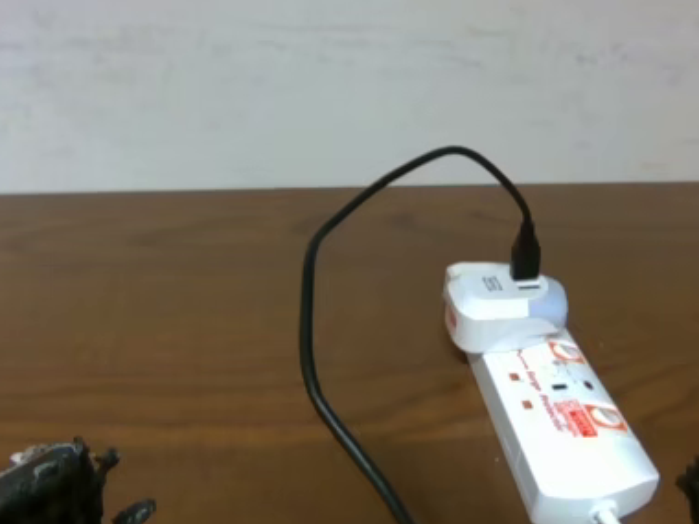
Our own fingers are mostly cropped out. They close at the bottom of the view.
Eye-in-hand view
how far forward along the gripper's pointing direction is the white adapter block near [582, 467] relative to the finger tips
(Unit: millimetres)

~139 millimeters

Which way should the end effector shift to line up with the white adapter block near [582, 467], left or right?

Right

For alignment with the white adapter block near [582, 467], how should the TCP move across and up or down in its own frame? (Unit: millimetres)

Right 88 millimeters / down 118 millimeters

